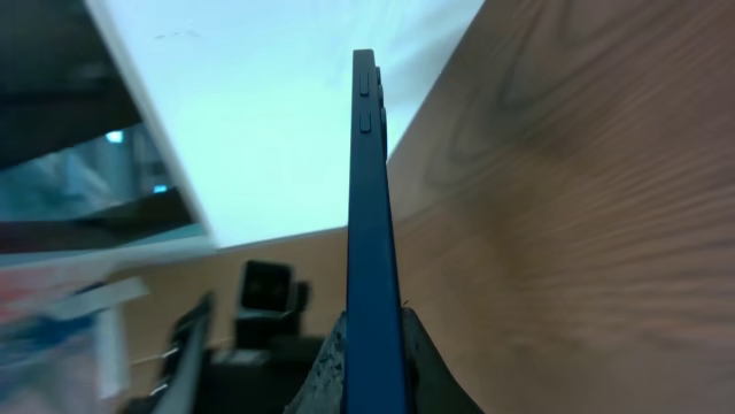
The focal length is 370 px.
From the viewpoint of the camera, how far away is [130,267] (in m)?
0.851

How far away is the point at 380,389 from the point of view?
6.3 cm

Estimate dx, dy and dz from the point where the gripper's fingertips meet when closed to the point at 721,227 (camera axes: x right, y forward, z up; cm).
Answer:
(21.3, 12.5, 2.2)

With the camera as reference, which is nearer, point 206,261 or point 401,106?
point 401,106

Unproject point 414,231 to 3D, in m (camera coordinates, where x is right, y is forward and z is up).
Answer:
(0.084, 0.632, -0.045)

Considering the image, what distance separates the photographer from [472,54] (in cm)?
41.4

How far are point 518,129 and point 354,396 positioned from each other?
0.356m

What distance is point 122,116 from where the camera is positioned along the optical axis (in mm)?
496

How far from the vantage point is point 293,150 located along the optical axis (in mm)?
579

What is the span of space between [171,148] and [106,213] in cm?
33.6

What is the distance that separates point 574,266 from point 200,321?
0.987 feet

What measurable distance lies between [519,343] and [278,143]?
410 millimetres

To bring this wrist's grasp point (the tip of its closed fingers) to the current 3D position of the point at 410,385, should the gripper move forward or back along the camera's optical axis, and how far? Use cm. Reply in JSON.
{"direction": "back", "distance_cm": 3.2}

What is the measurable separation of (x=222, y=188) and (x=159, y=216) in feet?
0.783

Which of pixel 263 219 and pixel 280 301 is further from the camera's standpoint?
pixel 263 219

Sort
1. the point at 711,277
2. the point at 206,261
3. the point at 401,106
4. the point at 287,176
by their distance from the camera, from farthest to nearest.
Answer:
1. the point at 206,261
2. the point at 287,176
3. the point at 401,106
4. the point at 711,277

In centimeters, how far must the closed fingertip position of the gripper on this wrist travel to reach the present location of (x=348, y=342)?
2.7

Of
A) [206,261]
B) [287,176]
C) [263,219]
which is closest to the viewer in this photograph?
[287,176]

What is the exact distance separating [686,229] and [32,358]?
40.71 inches

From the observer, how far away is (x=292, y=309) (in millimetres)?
288

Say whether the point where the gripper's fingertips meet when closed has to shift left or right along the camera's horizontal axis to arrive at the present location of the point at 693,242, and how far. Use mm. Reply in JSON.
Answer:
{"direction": "right", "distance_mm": 209}

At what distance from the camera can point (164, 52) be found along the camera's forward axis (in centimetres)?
34.8

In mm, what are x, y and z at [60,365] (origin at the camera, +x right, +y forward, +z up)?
(-609, 739, -320)

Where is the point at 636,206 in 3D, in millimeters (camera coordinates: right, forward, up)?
(196, 265, -1)

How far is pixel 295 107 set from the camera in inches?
18.69

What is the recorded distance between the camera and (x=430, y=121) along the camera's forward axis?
52.4 cm

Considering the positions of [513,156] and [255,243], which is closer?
[513,156]
